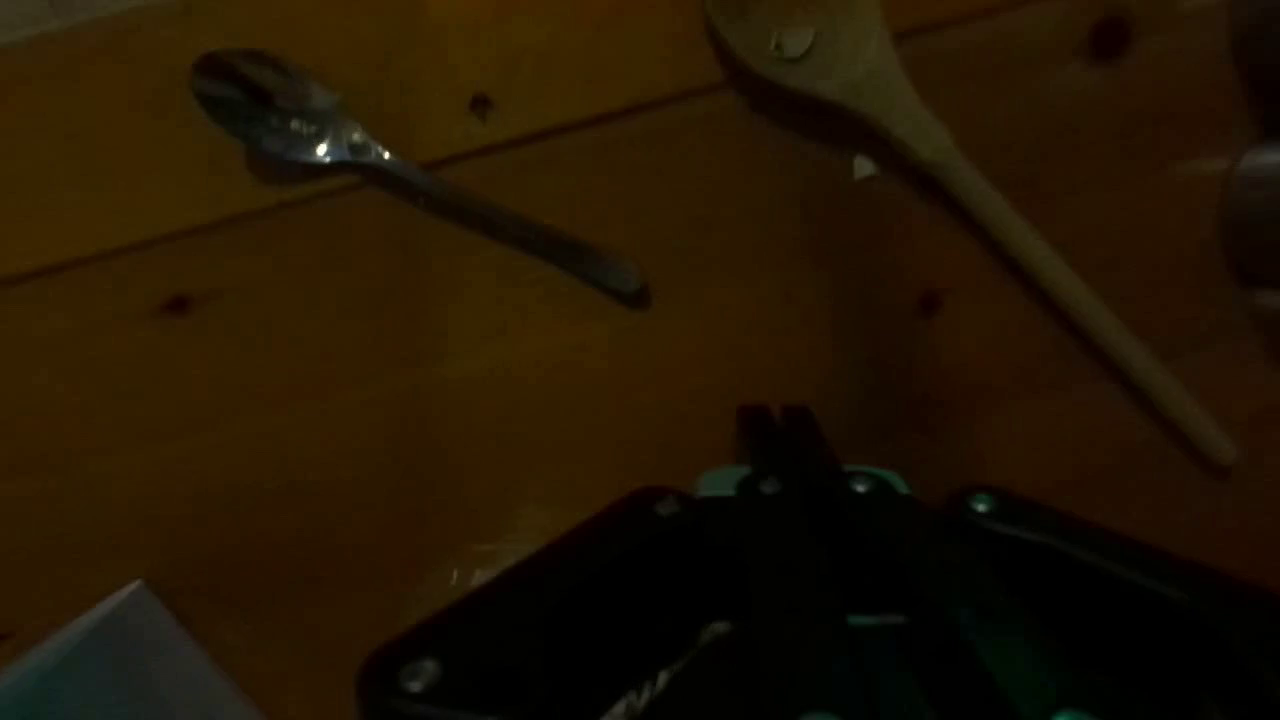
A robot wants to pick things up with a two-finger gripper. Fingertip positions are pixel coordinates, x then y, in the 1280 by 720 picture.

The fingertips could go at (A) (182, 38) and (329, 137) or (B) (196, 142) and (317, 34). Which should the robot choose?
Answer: B

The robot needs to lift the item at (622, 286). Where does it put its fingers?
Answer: [[275, 221], [359, 35]]

